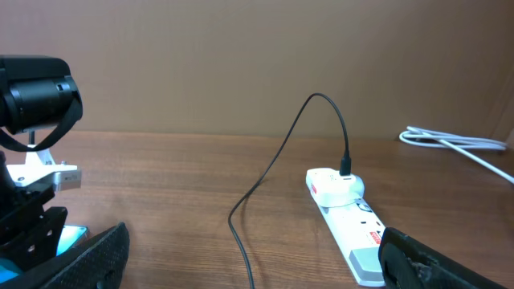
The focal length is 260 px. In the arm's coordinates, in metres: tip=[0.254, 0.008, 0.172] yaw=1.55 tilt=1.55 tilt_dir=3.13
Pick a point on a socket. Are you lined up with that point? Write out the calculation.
Socket: pixel (352, 217)
Where the gripper would land, going straight down: below the picture
Gap right in the picture: about 0.129 m
Gap up in the picture: about 0.196 m
Picture right, in the arm's axes = (cos(yaw), sin(yaw)) = (cos(1.55), sin(1.55)) = (0.021, 1.000)
Picture up, in the arm's axes = (-sin(yaw), cos(yaw)) = (-1.000, 0.021)
Move = gap right * picture right + gap up * picture up = 0.129 * (0.021, 1.000) + 0.196 * (-1.000, 0.021) = (-0.193, 0.133) m
New position = tip + move = (0.254, 0.008) + (-0.193, 0.133) = (0.061, 0.141) m
Distance to move = sqrt((-0.193)^2 + 0.133^2) = 0.234 m
Lined up (within 0.02 m)? 0.234 >= 0.02, so no
